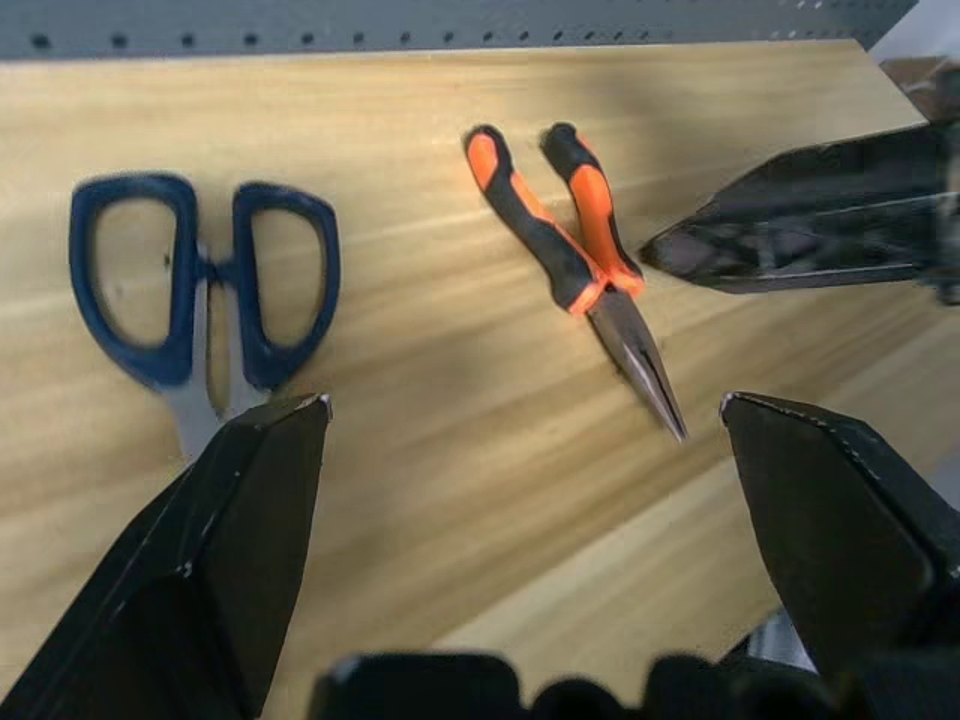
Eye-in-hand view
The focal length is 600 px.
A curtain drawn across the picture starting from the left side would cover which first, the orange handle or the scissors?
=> the scissors
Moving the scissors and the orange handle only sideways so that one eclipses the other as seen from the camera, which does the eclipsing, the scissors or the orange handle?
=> the scissors
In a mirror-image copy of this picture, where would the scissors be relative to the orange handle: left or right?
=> right
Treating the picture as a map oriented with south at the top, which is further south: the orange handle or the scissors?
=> the orange handle
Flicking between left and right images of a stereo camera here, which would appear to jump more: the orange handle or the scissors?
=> the scissors
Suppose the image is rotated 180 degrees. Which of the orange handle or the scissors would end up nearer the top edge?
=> the scissors
